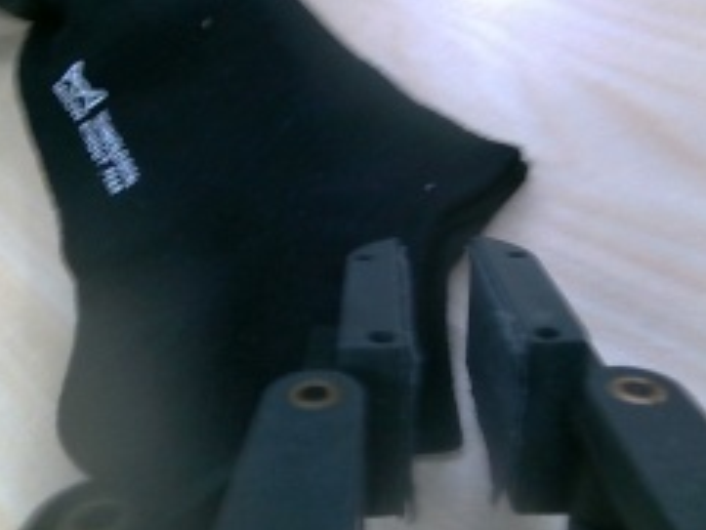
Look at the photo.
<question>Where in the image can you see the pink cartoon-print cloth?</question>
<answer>I don't see any pink cartoon-print cloth in this image.</answer>
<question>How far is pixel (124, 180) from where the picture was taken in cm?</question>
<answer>approximately 15.5 centimetres</answer>
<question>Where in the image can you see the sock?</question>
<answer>(232, 197)</answer>
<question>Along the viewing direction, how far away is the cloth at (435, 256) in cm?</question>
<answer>approximately 11.6 centimetres</answer>
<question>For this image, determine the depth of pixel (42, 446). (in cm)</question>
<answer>approximately 13.1 centimetres</answer>
